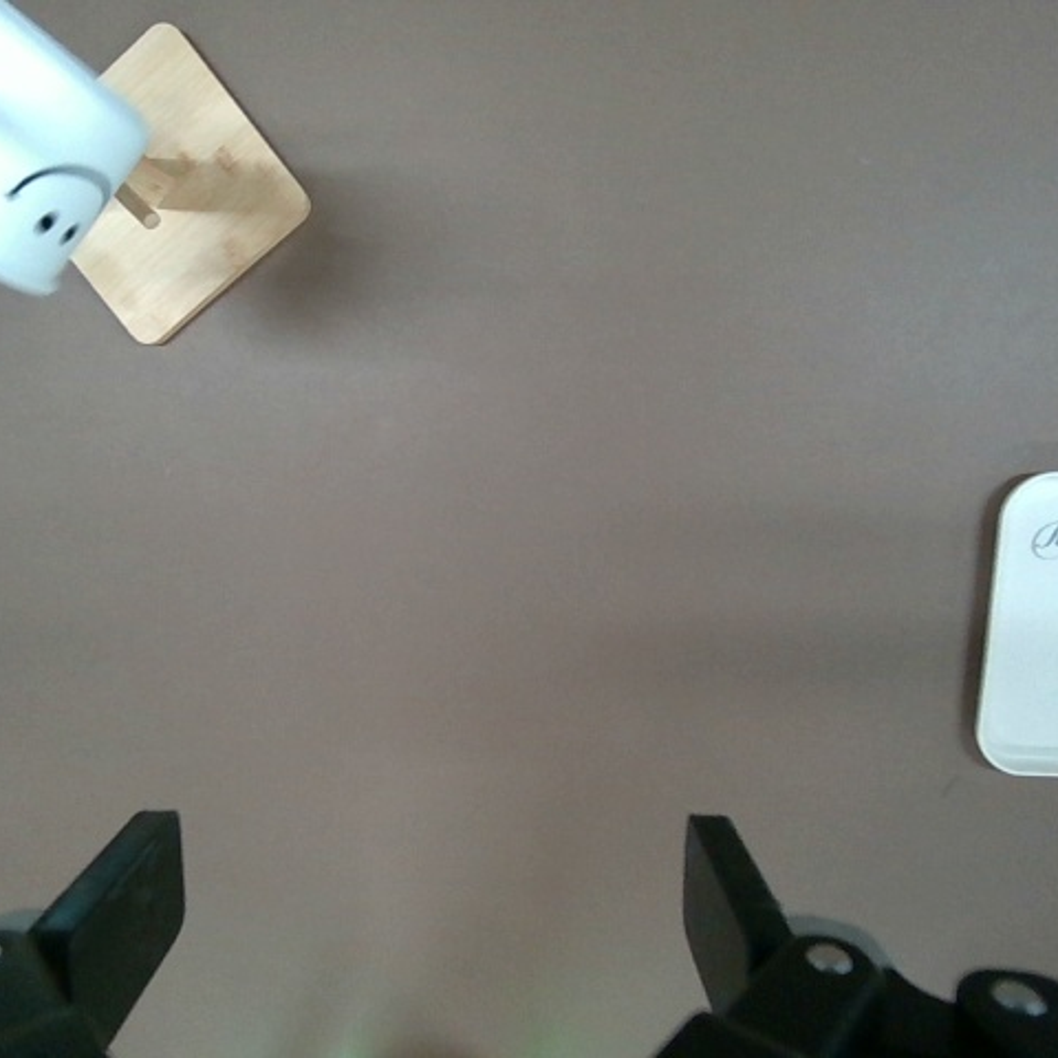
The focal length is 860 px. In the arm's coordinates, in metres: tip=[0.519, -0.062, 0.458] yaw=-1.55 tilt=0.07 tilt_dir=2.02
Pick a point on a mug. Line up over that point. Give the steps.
Mug: pixel (3, 186)
Going straight down, the gripper lands at: (515, 548)
Error right in the image ≈ -0.179 m
Error up in the image ≈ 0.178 m
Image right, in the arm's axes = (cos(yaw), sin(yaw)) = (cos(-1.55), sin(-1.55)) = (0.021, -1.000)
Image up, in the arm's axes = (-sin(yaw), cos(yaw)) = (1.000, 0.021)
Move = error right × image right + error up × image up = -0.179 × (0.021, -1.000) + 0.178 × (1.000, 0.021) = (0.174, 0.183) m
Target = tip + move = (0.519, -0.062) + (0.174, 0.183) = (0.693, 0.121) m
Distance to move = √(0.174² + 0.183²) = 0.253 m
Lined up before moving (within 0.02 m)? 0.253 ≥ 0.02, so no
